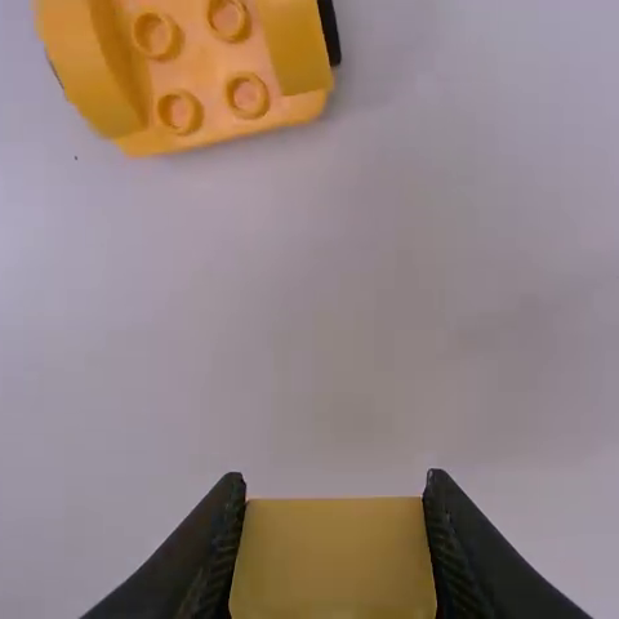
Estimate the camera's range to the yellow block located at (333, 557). 83mm.
